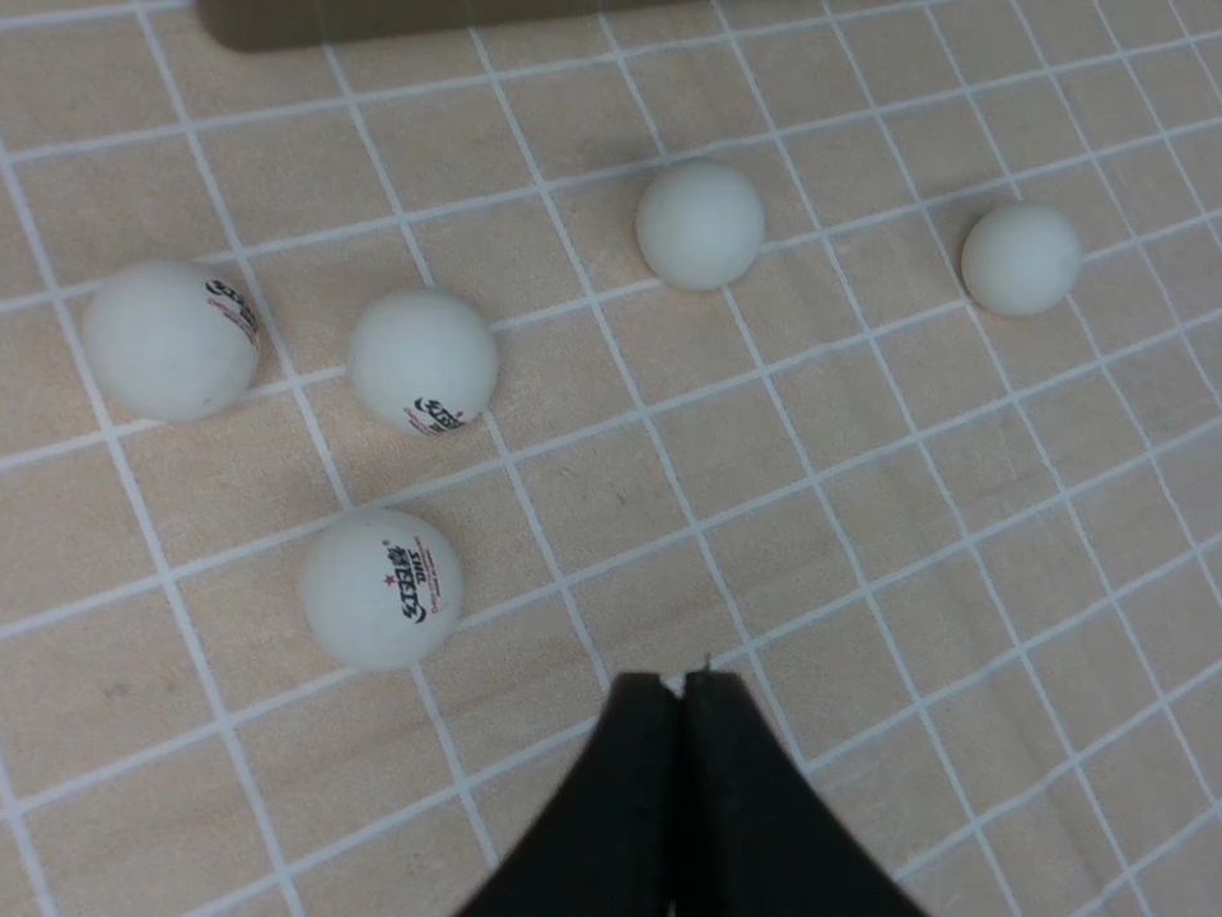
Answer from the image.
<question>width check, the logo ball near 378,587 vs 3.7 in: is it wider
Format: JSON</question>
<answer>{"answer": false}</answer>
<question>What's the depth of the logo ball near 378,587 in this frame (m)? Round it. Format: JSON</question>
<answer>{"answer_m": 0.27}</answer>
